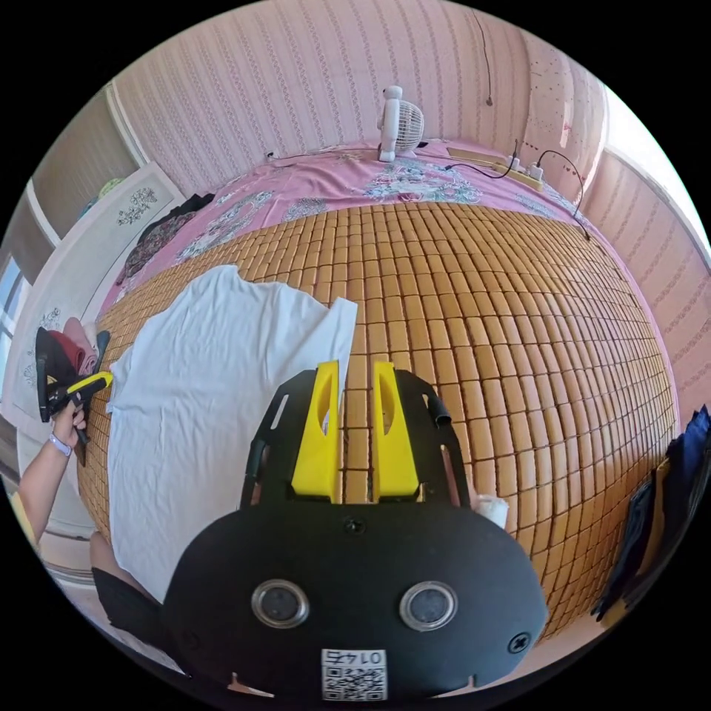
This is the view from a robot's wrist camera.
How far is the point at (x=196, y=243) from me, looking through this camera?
Approximately 0.469m
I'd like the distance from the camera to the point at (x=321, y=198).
Approximately 0.405m
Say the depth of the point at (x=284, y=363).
Approximately 0.223m
